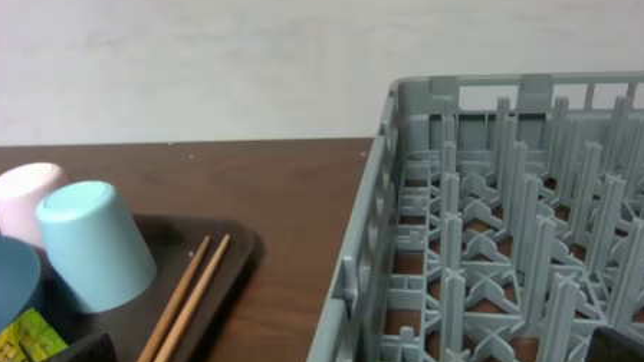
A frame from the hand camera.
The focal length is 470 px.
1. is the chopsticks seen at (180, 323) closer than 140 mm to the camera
No.
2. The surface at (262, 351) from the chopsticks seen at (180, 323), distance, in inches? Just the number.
2.5
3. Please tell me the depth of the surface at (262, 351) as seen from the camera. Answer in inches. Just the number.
12.4
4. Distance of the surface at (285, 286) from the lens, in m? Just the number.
0.373
